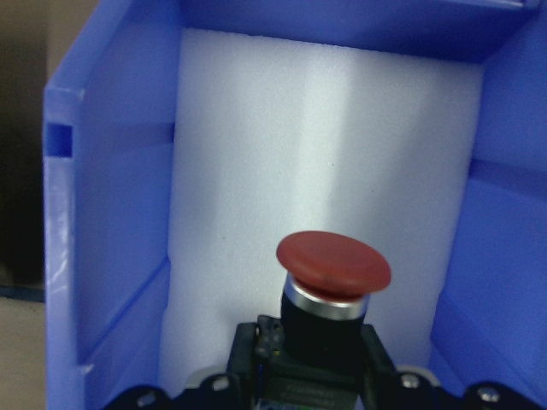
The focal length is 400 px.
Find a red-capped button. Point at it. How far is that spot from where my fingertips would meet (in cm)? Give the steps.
Where the fingertips would meet: at (304, 348), depth ~ 16.0 cm
Red-capped button: at (333, 265), depth ~ 13.2 cm
Ahead = object depth - fingertip depth = 13.2 - 16.0 = -2.8 cm
Right of the fingertips ~ 0.8 cm
Down from the fingertips ~ -3.8 cm
Total distance = sqrt(ahead**2 + right**2 + down**2) = sqrt((-2.8)**2 + 0.8**2 + (-3.8)**2) = 4.8 cm
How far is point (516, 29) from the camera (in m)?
0.199
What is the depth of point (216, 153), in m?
0.234
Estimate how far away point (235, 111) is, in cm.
23.0
